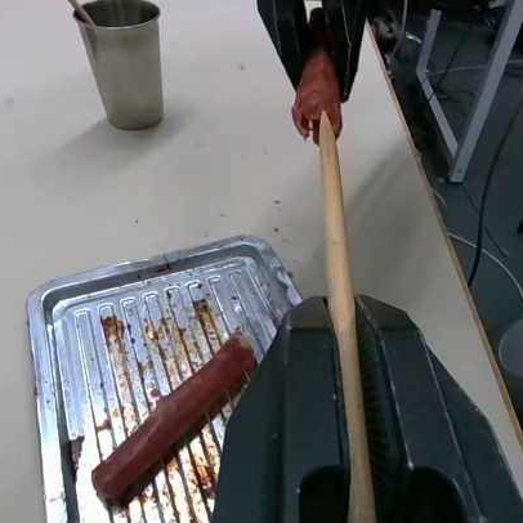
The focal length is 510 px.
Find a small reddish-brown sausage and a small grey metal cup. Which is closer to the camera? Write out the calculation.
Small reddish-brown sausage: pixel (178, 410), depth ≈ 22.3 cm
Small grey metal cup: pixel (124, 40), depth ≈ 36.7 cm
Depths: 22.3 < 36.7
Closer to the camera: small reddish-brown sausage
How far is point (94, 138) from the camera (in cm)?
40.5
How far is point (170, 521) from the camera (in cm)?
20.1
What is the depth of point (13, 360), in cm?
25.0
